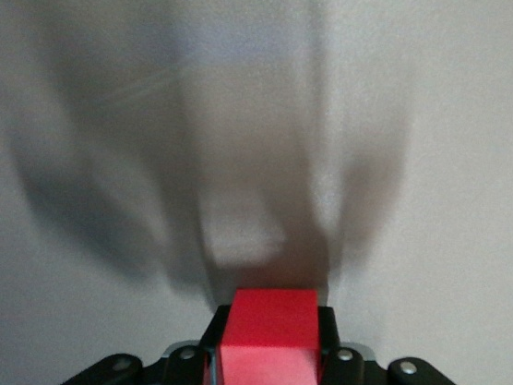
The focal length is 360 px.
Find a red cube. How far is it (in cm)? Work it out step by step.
Pixel: (272, 360)
Edges: (220, 353), (318, 353)
Size in the image = 318 - 220 = 98 px
Real size ≈ 3.5 cm
Depth = focal length * real size / size in the image = 360 * 3.5 / 98 = 12.9 cm
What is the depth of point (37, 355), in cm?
17.8
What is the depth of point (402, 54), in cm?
12.3
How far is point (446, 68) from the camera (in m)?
0.124
